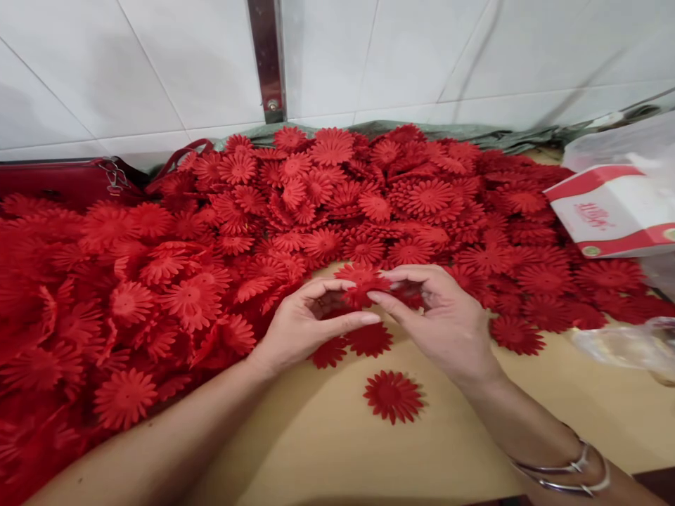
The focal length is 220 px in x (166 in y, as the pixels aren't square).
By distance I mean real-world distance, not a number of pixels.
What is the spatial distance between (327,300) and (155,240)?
9.78 inches

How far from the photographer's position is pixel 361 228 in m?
0.314

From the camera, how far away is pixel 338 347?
270mm

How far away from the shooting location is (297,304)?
22.4 cm

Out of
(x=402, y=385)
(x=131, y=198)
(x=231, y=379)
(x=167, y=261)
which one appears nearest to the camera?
(x=231, y=379)

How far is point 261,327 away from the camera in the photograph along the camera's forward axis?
243mm

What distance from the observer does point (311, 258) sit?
31.3cm

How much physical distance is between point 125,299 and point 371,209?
31.7cm

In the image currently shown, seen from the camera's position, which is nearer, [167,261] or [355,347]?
[167,261]

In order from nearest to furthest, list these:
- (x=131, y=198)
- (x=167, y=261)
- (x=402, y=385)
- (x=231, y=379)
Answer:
(x=231, y=379) < (x=167, y=261) < (x=402, y=385) < (x=131, y=198)

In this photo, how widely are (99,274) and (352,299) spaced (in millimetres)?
290

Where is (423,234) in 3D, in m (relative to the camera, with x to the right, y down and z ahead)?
(0.112, -0.033, 0.328)

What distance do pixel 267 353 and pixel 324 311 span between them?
93mm

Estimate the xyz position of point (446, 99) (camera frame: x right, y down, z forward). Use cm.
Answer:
(18.7, -36.0, 44.1)

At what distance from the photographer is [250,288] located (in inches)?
9.47

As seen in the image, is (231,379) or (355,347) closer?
(231,379)

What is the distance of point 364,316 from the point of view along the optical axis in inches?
8.16

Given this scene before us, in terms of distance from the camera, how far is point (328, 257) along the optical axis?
1.055 ft

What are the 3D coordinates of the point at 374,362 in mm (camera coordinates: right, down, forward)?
(41, 168, 267)

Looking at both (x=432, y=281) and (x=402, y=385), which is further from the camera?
(x=402, y=385)

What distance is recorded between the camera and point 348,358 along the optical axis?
265 millimetres

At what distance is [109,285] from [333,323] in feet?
0.827

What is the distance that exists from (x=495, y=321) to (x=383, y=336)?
0.144 meters
